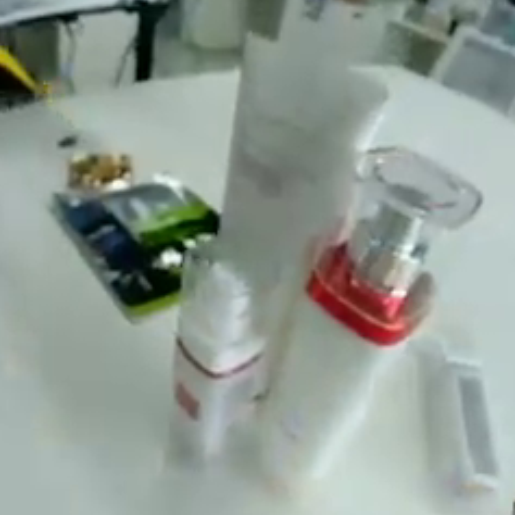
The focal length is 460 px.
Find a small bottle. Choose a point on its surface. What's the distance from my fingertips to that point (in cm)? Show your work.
Where the fingertips would meet: at (283, 476), depth ≈ 12.8 cm
Small bottle: at (220, 353), depth ≈ 16.4 cm
Ahead = object depth - fingertip depth = 16.4 - 12.8 = 3.6 cm
Right of the fingertips ≈ -2.0 cm
Down from the fingertips ≈ -3.2 cm
Distance = √(ahead² + right² + down²) = √(3.6² + (-2.0)² + (-3.2)²) = 5.2 cm
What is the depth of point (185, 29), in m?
3.46
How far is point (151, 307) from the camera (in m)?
0.30
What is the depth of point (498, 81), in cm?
154.3
